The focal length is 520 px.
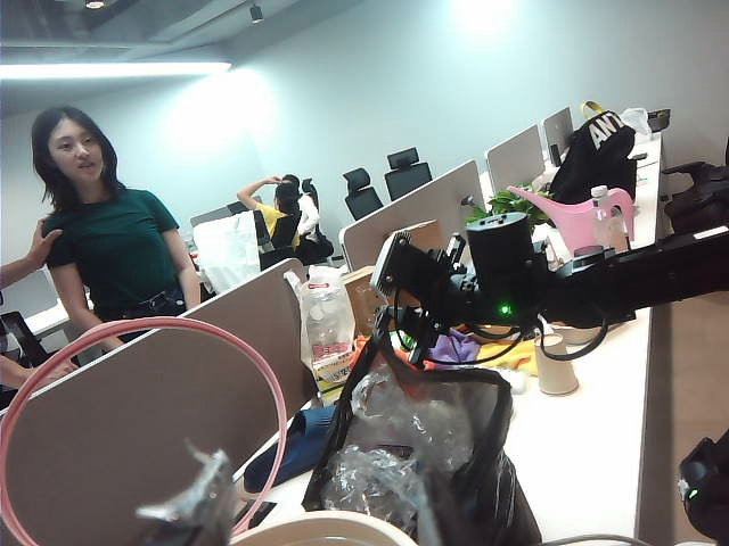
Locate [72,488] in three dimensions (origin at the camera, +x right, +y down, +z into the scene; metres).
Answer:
(-0.427, 0.304, 0.734)

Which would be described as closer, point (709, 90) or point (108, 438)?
point (108, 438)

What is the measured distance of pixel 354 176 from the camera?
3543 mm

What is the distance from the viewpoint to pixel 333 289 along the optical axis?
117.6cm

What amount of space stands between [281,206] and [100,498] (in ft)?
11.587

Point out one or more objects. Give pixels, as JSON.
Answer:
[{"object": "dark blue slipper", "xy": [291, 449]}, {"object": "paper cup", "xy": [555, 366]}]

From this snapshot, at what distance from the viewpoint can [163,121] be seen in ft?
17.246

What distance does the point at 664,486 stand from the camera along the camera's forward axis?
1625mm

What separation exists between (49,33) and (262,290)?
15.752 feet

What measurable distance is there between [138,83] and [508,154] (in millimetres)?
4142

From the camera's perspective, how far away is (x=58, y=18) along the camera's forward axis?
4.614 metres

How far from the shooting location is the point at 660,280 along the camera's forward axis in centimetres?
46.3

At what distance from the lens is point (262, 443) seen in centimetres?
106.0

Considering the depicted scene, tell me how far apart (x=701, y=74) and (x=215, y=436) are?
4.127m

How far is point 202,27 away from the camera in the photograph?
4.855 m

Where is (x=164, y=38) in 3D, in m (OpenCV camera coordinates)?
(-1.990, -2.250, 4.937)

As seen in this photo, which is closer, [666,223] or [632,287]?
[632,287]

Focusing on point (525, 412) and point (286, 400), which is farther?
point (286, 400)
